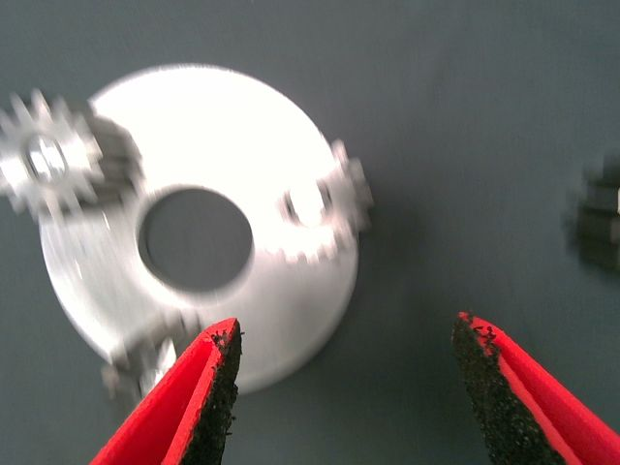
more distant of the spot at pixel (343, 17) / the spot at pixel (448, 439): spot at pixel (448, 439)
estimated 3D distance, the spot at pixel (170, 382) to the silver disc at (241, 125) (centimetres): 10.7
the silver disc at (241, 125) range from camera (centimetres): 15.1
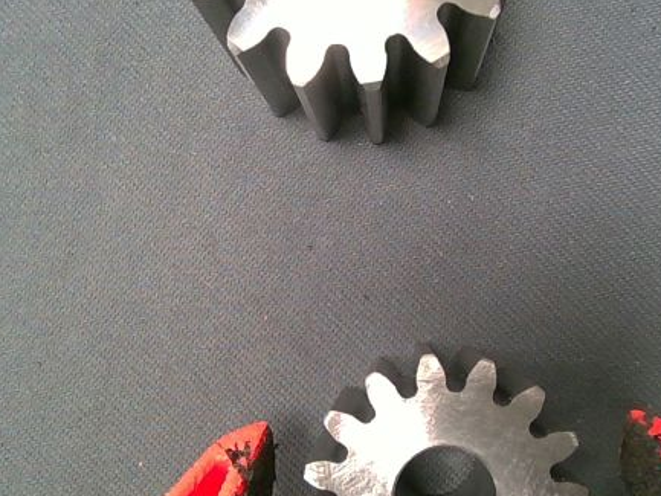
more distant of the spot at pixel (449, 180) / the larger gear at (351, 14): spot at pixel (449, 180)
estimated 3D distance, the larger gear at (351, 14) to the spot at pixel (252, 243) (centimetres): 4.4
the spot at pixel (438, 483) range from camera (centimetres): 9.8
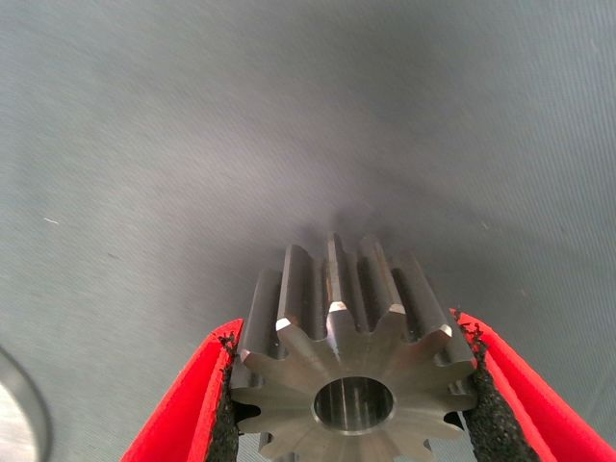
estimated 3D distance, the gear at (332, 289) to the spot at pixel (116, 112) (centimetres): 6.8
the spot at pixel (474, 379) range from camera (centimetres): 7.5
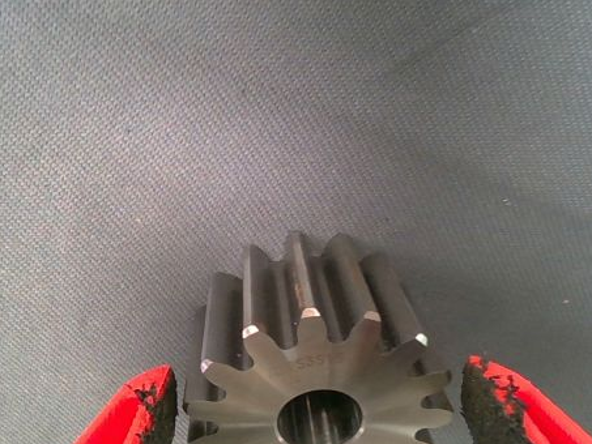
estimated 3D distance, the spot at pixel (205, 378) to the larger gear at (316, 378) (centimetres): 1.9
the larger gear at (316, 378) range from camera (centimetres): 8.1
